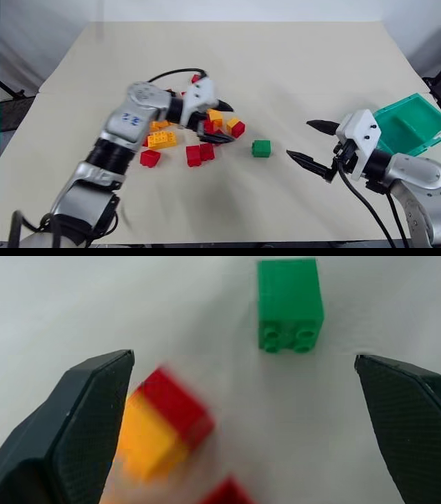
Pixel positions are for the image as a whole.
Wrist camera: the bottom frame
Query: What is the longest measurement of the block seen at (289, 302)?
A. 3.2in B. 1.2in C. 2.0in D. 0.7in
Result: C
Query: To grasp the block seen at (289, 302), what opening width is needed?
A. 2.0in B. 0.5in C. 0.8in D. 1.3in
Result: D
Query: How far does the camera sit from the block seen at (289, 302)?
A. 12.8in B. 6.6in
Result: B
